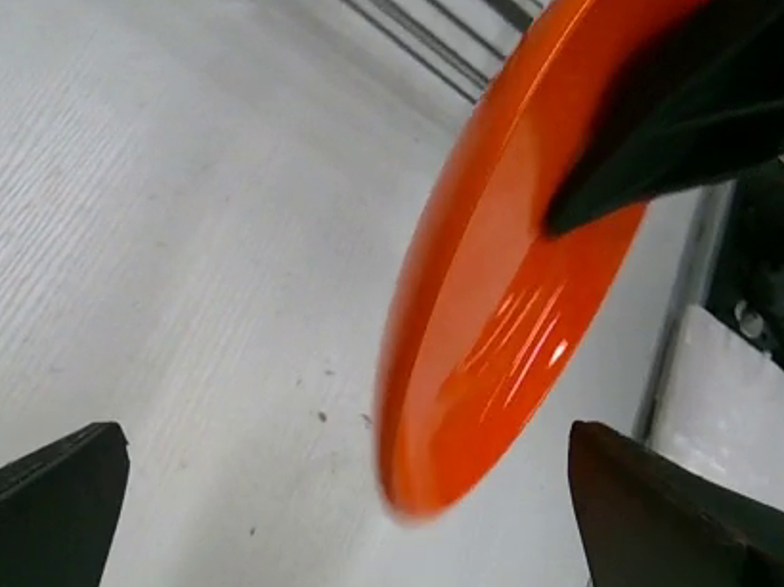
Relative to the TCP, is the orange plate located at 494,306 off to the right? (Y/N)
Y
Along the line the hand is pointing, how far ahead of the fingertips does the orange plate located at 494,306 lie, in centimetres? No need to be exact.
About 6 centimetres.
